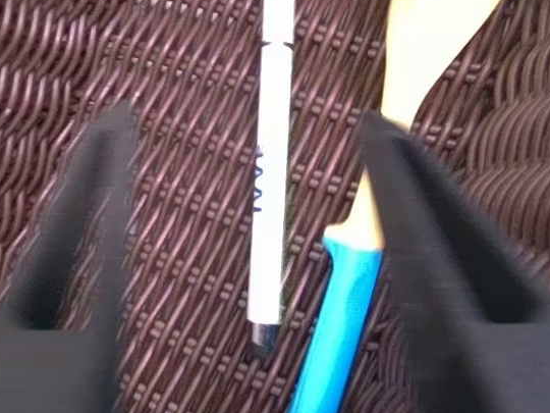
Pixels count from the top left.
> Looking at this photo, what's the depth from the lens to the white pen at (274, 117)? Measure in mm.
204 millimetres
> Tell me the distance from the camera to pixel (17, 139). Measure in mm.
207 millimetres
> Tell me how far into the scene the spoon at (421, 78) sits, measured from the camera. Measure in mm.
192 millimetres
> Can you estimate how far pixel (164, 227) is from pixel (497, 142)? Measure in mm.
103 millimetres
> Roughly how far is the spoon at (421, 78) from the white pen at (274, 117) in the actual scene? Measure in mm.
45 millimetres
